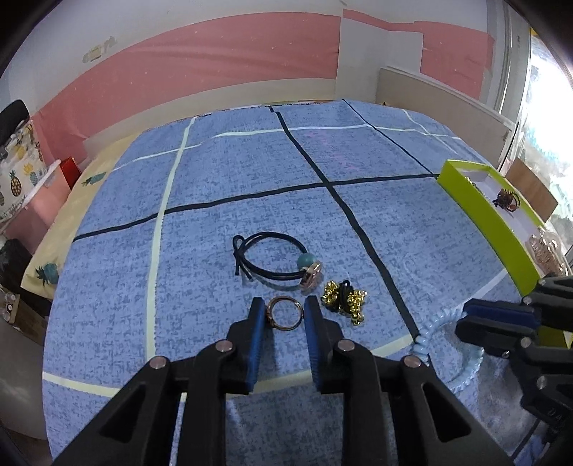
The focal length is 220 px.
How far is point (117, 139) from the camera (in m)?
0.998
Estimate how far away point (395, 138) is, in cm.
30.1
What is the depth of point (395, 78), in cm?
90.0
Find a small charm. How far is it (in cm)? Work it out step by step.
Pixel: (341, 298)
Edges: (338, 312), (353, 288)
Size in pixels = sqrt((353 - 338)^2 + (312 - 288)^2) = 28 px
Real size: about 1.6 cm
Distance = focal length * real size / size in pixels = 220 * 1.6 / 28 = 12.6 cm
